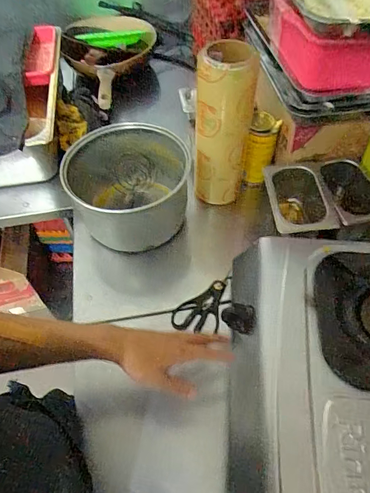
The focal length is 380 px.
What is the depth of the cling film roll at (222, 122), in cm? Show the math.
Edges: (228, 39), (221, 206)
True size ≈ 33.1 cm
Apparent size = √((228 − 221)² + (206 − 39)²) = 167 px
Distance = focal length × true size / apparent size = 380 × 33.1 / 167 = 75.3 cm
